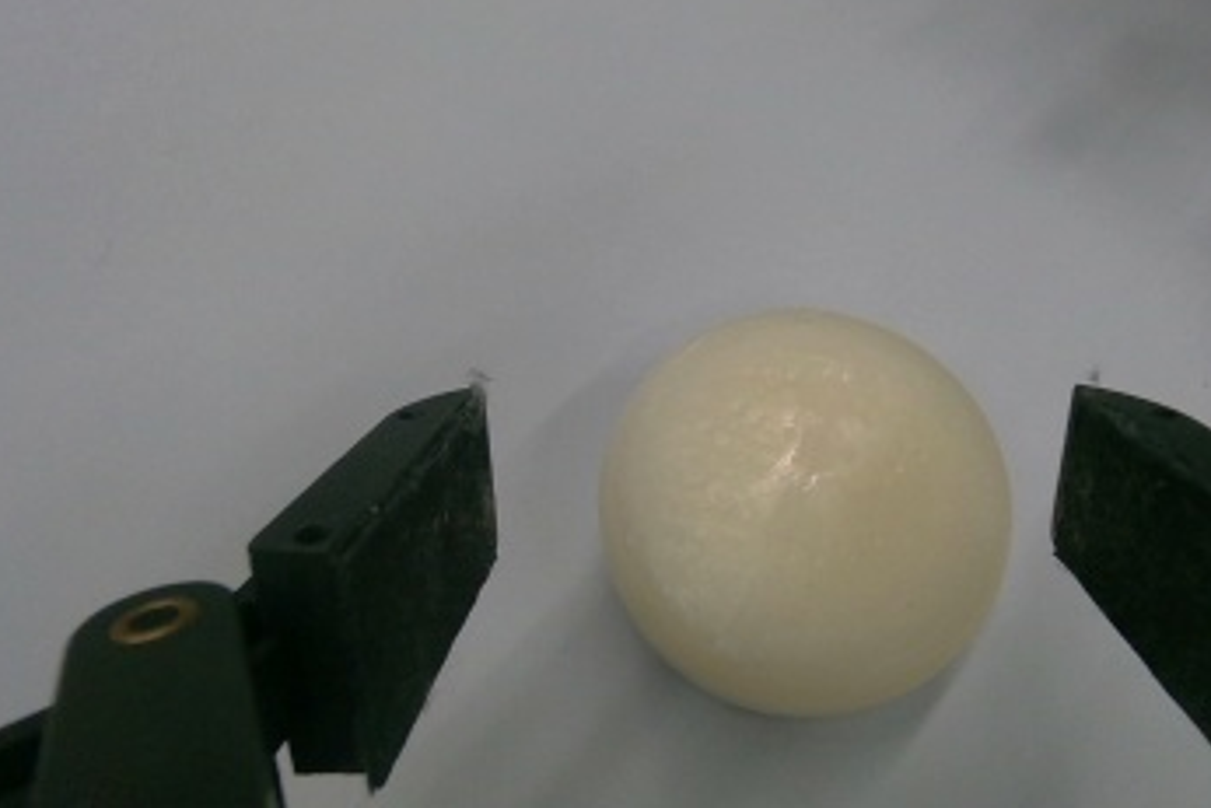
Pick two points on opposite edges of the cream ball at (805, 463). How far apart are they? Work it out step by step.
True size ≈ 6.5 cm
Edge pixels: (805, 309), (805, 715)
Size in the image = 715 - 309 = 406 px
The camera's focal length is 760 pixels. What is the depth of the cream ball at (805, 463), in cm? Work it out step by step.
Distance = focal length * true size / size in the image = 760 * 6.5 / 406 = 12.2 cm
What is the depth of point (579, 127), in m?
0.202
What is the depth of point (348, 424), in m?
0.157
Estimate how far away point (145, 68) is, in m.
0.211
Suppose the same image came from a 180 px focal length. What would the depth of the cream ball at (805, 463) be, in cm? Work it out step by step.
Distance = focal length * true size / size in the image = 180 * 6.5 / 406 = 2.9 cm
